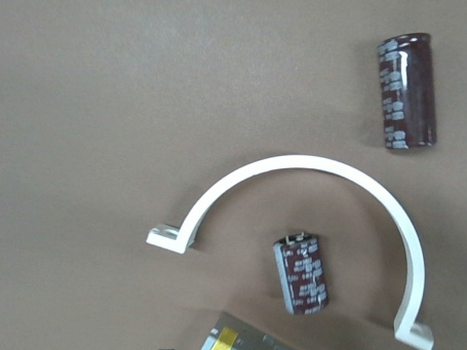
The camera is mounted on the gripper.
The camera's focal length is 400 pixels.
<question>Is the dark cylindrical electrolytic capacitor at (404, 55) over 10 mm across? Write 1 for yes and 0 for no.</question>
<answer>1</answer>
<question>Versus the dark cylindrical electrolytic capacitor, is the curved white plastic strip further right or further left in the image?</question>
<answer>left</answer>
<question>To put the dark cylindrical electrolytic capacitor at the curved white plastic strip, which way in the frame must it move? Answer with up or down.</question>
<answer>down</answer>
